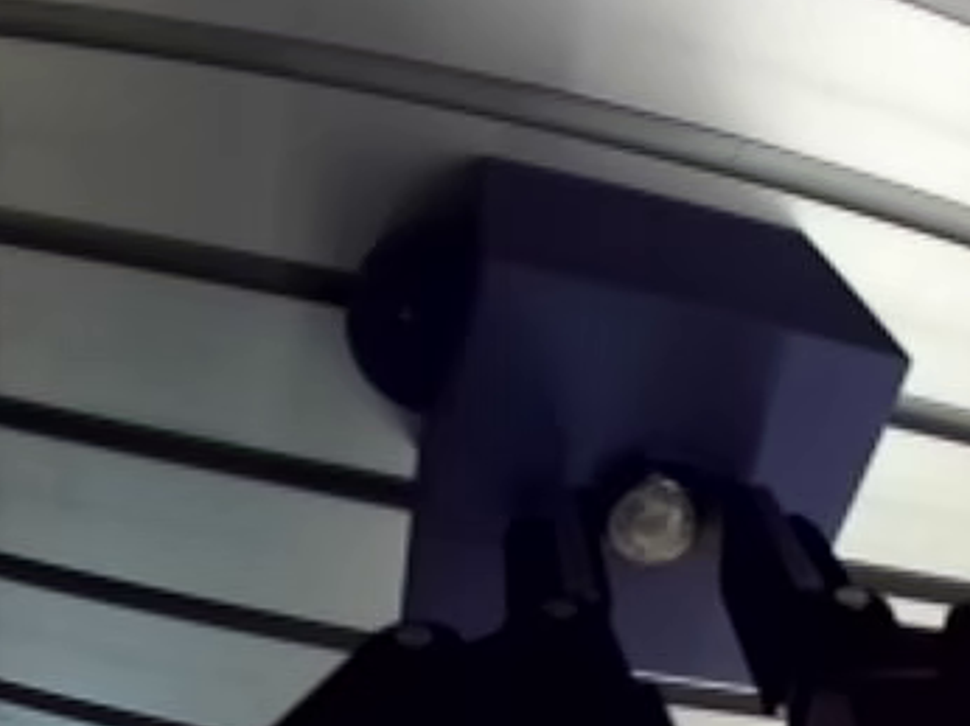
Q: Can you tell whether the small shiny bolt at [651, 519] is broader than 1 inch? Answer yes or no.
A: No
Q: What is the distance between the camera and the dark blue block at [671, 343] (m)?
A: 0.168 meters
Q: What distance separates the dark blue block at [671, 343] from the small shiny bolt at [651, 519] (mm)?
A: 31 millimeters
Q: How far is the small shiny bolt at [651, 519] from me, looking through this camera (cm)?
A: 17.9 centimeters
